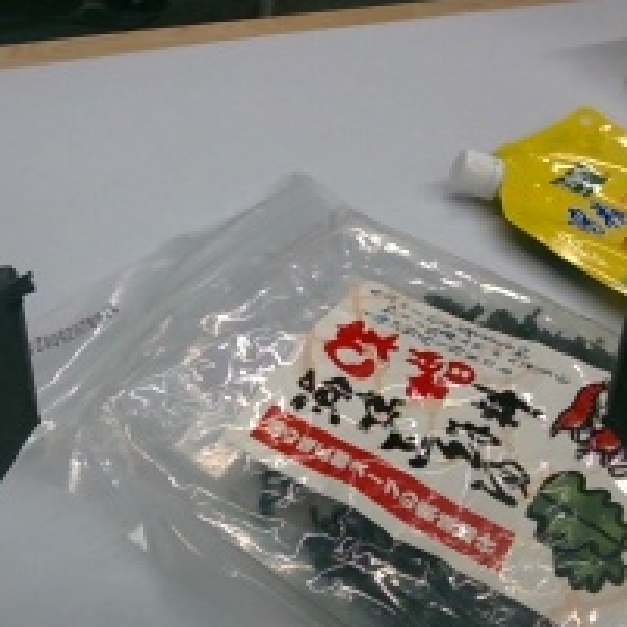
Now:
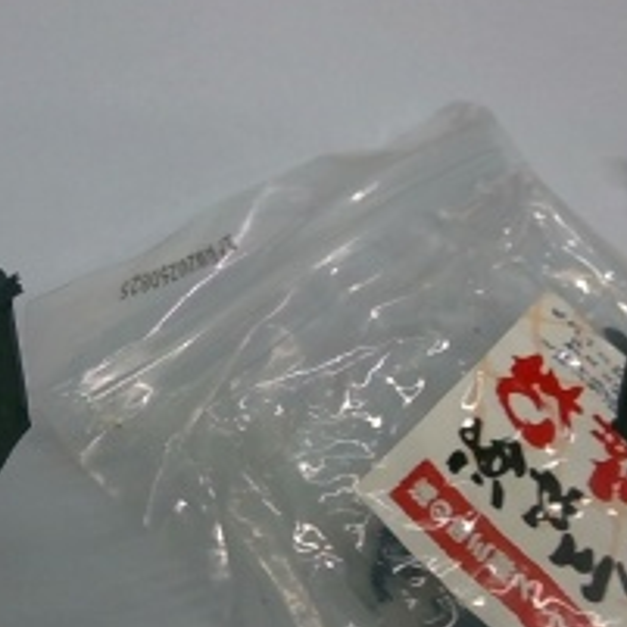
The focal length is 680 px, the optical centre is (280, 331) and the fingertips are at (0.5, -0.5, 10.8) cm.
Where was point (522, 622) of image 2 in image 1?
[363, 492]
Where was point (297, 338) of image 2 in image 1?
[165, 356]
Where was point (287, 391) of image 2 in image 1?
[160, 390]
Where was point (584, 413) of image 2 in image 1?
[400, 349]
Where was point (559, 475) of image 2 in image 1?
[382, 392]
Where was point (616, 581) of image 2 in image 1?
[436, 450]
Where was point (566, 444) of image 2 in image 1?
[385, 372]
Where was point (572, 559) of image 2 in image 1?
[398, 444]
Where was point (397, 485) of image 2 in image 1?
[254, 426]
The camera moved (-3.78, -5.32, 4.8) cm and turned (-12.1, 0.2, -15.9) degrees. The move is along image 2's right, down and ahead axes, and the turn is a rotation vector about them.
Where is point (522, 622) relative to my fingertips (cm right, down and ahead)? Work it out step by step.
In image 1: (363, 492)
Lens distortion: small
Without the rotation = (363, 492) rotated by (12.1, -0.2, 15.9) degrees = (332, 363)
Shift in y = 363 - 622 = -259 px
Pixels from centre = 363 - 331 = 32 px
Depth = (focal length * move down - pixels from centre * move ahead) / shift = (680 * (-5.32) - 32 * 4.8) / (-259) = (-3617.6 - 153.6) / (-259) = -3771.2 / (-259) = 14.6 cm
Right of the camera = (x - centre x) * depth / focal length = (522 - 280) * 14.6 / 680 = 5.2 cm
Down from the camera = (y - centre y) * depth / focal length = (622 - 331) * 14.6 / 680 = 6.2 cm
From the fingertips = (right, down, depth) - fingertips = (5.2, 6.2, 14.6) - (0.5, -0.5, 10.8) = (4.7, 6.7, 3.8) cm
Between the fingers? no
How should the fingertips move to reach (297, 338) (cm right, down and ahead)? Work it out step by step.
In image 1: (165, 356)
Lens distortion: small
Without the rotation = (165, 356) rotated by (12.1, -0.2, 15.9) degrees = (178, 179)
Shift in y = 179 - 338 = -159 px
Pixels from centre = 179 - 331 = -152 px
Depth = (focal length * move down - pixels from centre * move ahead) / shift = (680 * (-5.32) - (-152) * 4.8) / (-159) = (-3617.6 - (-729.6)) / (-159) = -2888 / (-159) = 18.2 cm
Right of the camera = (x - centre x) * depth / focal length = (297 - 280) * 18.2 / 680 = 0.5 cm
Down from the camera = (y - centre y) * depth / focal length = (338 - 331) * 18.2 / 680 = 0.2 cm
From the fingertips = (right, down, depth) - fingertips = (0.5, 0.2, 18.2) - (0.5, -0.5, 10.8) = (0.0, 0.7, 7.4) cm
Between the fingers? no
